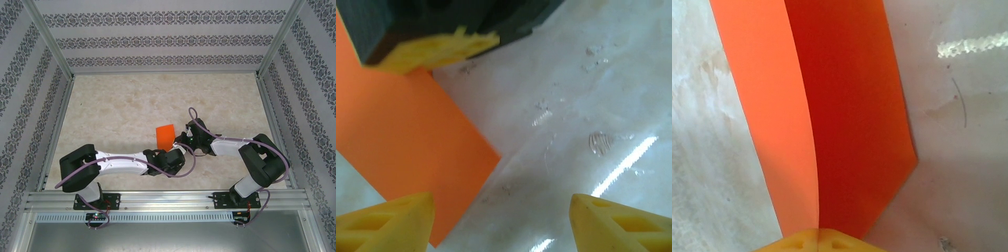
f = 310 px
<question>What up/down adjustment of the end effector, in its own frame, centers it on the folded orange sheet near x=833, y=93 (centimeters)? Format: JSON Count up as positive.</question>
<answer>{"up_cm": 4.5}</answer>
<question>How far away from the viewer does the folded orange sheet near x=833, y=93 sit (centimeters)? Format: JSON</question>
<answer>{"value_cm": 8.3}</answer>
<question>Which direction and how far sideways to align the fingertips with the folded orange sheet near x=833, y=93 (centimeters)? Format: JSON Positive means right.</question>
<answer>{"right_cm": 0.4}</answer>
